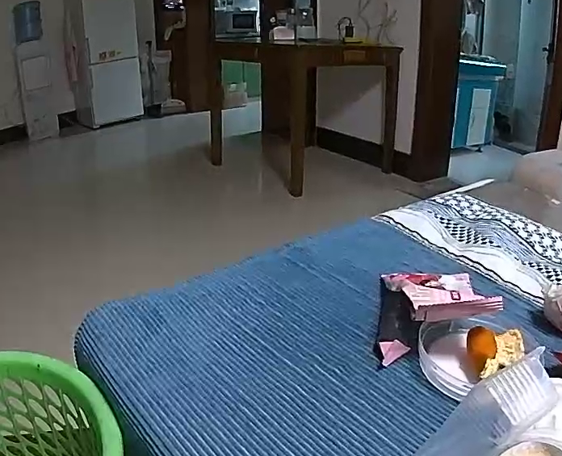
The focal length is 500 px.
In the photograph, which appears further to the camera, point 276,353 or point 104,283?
point 104,283

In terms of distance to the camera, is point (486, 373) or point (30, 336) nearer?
point (486, 373)

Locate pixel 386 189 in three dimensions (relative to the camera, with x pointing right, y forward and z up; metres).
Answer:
(0.579, 2.717, 0.227)

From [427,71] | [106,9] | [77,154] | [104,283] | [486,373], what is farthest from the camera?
[106,9]

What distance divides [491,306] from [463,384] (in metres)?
0.06

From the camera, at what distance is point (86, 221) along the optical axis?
2317 mm

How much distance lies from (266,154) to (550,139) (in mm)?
1780

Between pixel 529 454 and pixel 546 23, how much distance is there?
467.4 cm

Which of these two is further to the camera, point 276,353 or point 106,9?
point 106,9

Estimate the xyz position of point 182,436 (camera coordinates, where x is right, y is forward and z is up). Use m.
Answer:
(-0.056, 0.263, -0.118)

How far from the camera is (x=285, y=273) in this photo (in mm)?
438

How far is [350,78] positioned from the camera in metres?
3.05

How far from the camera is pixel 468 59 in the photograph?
3.23m

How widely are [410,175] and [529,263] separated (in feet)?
8.19

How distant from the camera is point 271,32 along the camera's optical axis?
2655 mm

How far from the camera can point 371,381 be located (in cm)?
31.3

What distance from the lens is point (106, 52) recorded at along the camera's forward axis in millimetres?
4061

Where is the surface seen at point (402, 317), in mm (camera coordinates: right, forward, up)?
(94, 372, -67)

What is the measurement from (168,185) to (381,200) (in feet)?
3.81

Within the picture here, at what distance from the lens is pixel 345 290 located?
0.41 metres

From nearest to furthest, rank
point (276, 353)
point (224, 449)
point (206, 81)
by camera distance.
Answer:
1. point (224, 449)
2. point (276, 353)
3. point (206, 81)

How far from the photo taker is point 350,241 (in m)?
0.50

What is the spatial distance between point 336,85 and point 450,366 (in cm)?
303.4
